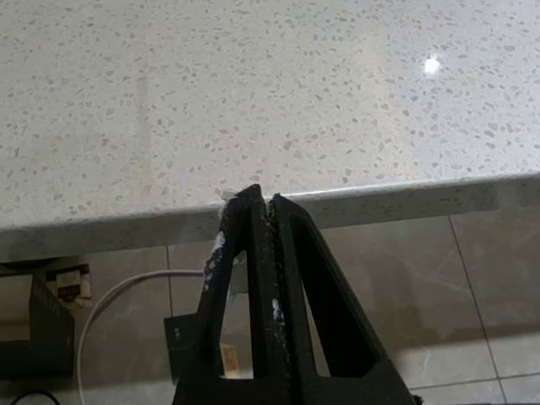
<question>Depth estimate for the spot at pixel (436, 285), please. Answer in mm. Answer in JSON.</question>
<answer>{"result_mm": 1207}</answer>
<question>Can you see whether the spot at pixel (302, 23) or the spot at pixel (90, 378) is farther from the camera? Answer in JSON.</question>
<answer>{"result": "spot at pixel (90, 378)"}</answer>
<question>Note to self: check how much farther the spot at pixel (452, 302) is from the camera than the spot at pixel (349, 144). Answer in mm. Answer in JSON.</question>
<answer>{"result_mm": 901}</answer>
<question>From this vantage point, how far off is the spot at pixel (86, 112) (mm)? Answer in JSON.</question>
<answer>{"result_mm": 289}</answer>
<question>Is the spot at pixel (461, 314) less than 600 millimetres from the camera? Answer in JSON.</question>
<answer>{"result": false}</answer>
